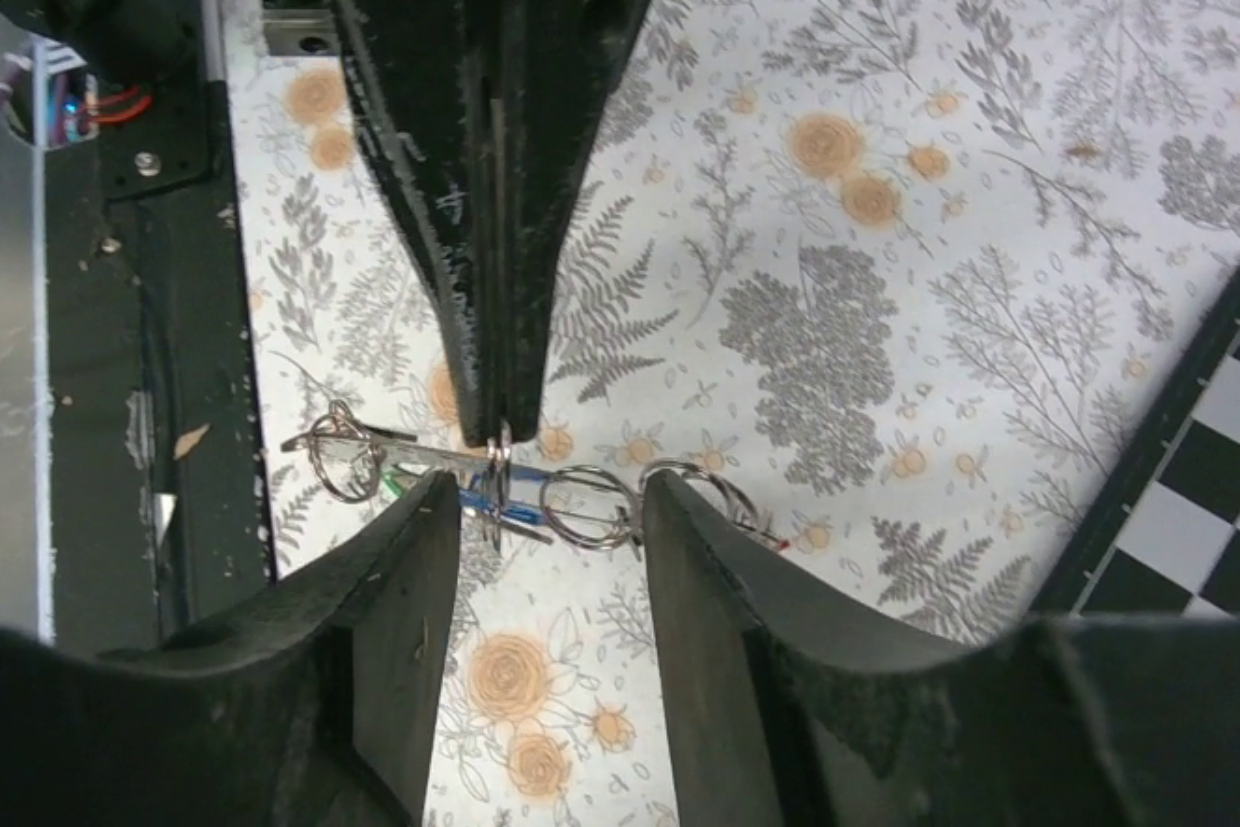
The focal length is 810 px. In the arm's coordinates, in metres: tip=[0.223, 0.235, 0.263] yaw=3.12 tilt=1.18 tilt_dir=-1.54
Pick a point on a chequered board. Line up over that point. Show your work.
Chequered board: at (1209, 529)
Where the gripper would land: (622, 579)
Gap right in the image ≈ 0.257 m
Gap up in the image ≈ 0.017 m
Image right, in the arm's axes = (cos(yaw), sin(yaw)) = (cos(3.12), sin(3.12)) = (-1.000, 0.022)
Image up, in the arm's axes = (-sin(yaw), cos(yaw)) = (-0.022, -1.000)
Move = gap right × image right + gap up × image up = 0.257 × (-1.000, 0.022) + 0.017 × (-0.022, -1.000) = (-0.257, -0.011) m
Target = tip + move = (0.223, 0.235) + (-0.257, -0.011) = (-0.034, 0.224) m
Length of the move = √((-0.257)² + (-0.011)²) = 0.257 m
Lined up before moving (within 0.02 m)? 0.257 ≥ 0.02, so no
